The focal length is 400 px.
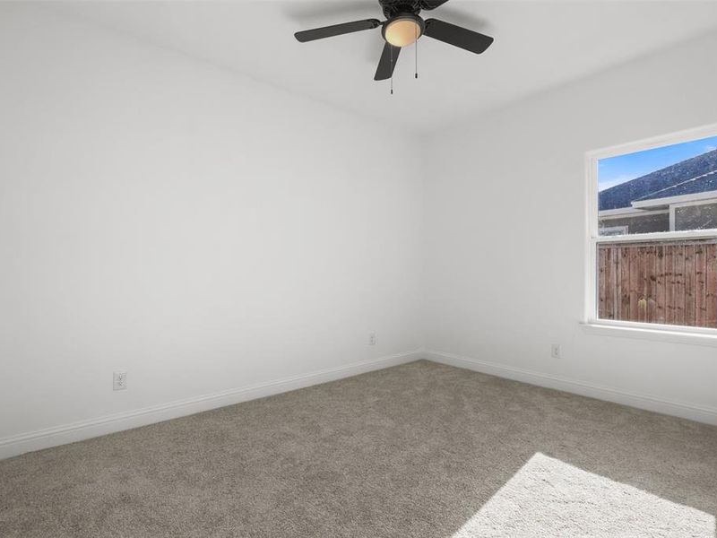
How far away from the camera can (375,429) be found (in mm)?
2592

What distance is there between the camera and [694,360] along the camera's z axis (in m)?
2.68

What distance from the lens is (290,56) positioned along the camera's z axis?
287 centimetres

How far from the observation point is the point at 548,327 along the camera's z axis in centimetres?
347

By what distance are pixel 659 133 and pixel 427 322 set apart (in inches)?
105

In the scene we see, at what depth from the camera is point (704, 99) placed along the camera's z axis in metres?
2.64

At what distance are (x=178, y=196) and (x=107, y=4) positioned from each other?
116 cm

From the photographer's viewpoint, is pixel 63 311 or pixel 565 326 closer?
pixel 63 311

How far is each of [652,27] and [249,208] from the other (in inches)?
118

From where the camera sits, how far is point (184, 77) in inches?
113

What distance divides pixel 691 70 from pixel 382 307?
3.03 meters

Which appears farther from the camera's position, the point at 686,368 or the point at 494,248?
the point at 494,248

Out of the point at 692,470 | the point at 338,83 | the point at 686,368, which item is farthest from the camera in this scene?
the point at 338,83

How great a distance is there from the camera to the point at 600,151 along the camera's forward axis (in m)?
3.18

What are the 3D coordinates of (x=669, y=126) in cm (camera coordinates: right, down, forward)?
(218, -100, 279)

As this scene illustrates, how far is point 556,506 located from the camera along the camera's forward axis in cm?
175

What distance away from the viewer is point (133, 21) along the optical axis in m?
2.48

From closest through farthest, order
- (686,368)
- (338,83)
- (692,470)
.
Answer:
(692,470) < (686,368) < (338,83)

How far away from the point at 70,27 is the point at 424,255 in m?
3.54

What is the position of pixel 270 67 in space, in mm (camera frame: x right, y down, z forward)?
(-675, -1537, 3042)

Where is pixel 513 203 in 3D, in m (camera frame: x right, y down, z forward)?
(1.45, -0.61, 3.72)

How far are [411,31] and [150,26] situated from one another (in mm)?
1678

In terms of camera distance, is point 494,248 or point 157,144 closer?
point 157,144
